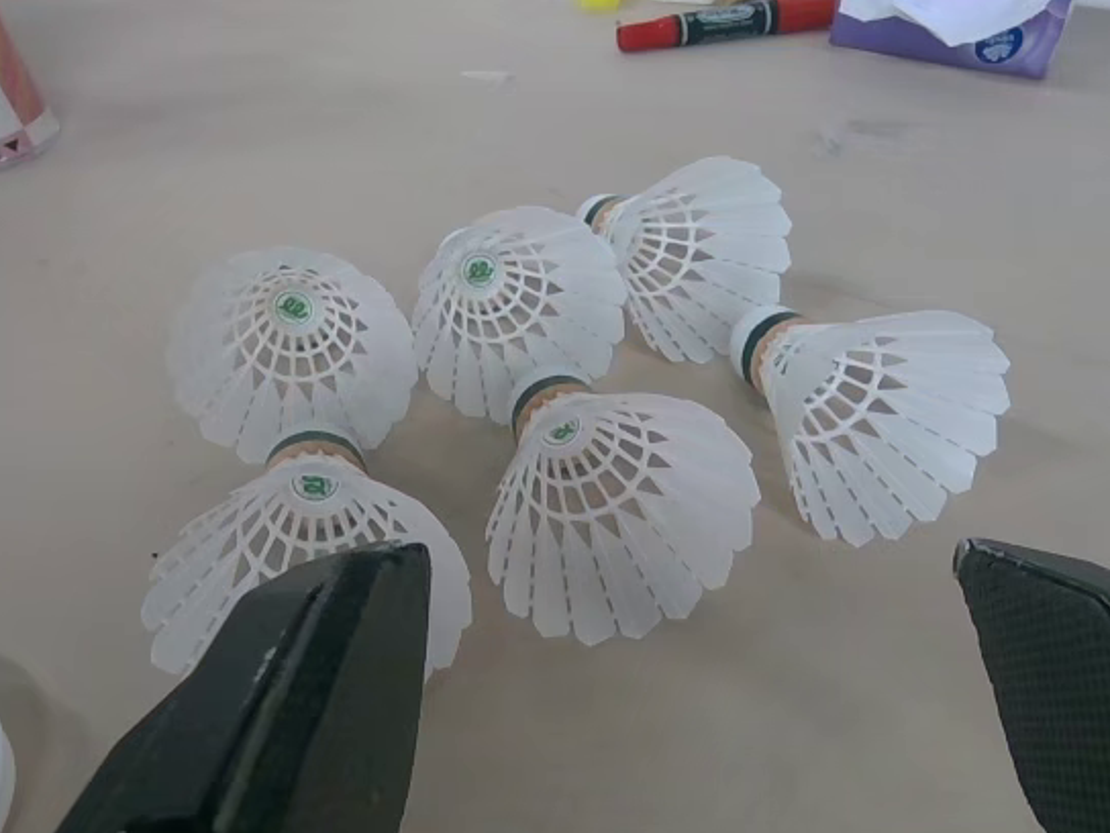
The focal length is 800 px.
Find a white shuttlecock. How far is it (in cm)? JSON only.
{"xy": [698, 241], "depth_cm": 25.2}
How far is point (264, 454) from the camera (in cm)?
21.2
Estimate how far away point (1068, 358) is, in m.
0.248
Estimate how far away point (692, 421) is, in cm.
18.8
